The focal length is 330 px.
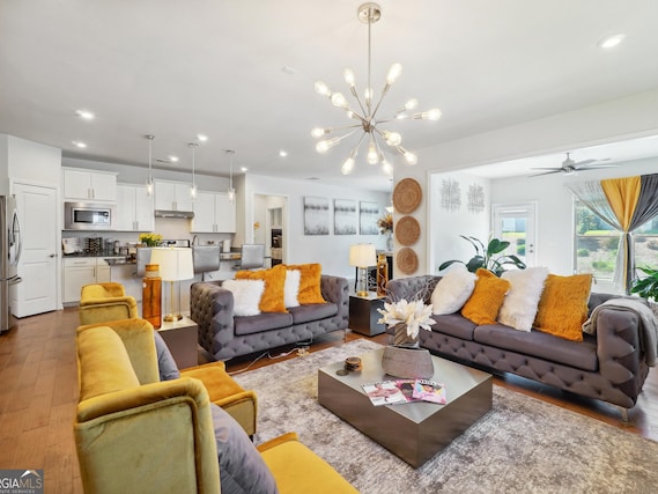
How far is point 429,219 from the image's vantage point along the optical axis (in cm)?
506

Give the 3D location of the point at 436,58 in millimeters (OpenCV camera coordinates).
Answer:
(864, -1504, 2598)

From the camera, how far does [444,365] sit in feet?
7.96

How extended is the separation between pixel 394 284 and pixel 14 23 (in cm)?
375

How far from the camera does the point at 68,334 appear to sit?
13.9ft

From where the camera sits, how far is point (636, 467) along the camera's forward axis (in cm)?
174

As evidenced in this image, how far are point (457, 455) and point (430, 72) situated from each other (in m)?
2.87

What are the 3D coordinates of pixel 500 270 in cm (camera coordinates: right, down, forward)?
(299, 40, 562)

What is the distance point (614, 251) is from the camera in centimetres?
557

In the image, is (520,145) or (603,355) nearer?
(603,355)

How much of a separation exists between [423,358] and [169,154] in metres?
5.45

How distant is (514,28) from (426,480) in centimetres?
287

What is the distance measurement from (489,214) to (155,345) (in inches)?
273

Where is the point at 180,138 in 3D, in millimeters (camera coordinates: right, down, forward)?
(-2123, -1568, 4829)

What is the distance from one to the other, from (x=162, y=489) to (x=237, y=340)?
8.70 ft

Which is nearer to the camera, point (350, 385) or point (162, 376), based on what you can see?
point (162, 376)

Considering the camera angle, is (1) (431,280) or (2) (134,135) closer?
(1) (431,280)

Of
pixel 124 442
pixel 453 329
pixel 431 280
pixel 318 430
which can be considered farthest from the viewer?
pixel 431 280

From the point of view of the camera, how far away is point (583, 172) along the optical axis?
577cm

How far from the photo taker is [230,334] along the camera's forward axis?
3.17m

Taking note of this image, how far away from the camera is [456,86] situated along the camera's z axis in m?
3.07

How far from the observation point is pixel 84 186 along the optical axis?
5913 millimetres

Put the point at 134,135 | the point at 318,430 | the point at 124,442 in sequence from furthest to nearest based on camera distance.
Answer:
1. the point at 134,135
2. the point at 318,430
3. the point at 124,442
